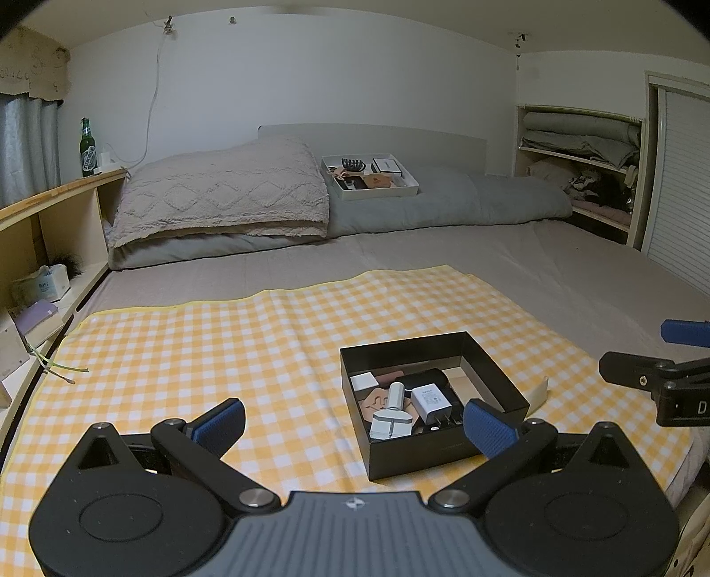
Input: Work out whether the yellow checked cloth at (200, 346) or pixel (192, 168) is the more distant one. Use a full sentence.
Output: Given the yellow checked cloth at (200, 346) and pixel (192, 168), the farther one from the lens is pixel (192, 168).
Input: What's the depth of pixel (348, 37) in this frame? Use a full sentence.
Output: Measured from the camera, pixel (348, 37) is 101.3 centimetres away.
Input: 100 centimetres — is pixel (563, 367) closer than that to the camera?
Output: Yes
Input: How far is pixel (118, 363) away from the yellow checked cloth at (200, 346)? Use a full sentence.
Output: distance from pixel (118, 363) to the yellow checked cloth at (200, 346) is roughly 16.1 centimetres
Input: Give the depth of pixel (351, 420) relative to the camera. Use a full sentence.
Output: Pixel (351, 420) sits 41.3 centimetres from the camera.
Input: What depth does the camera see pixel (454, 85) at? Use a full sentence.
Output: In this image, the depth of pixel (454, 85) is roughly 123.9 centimetres.
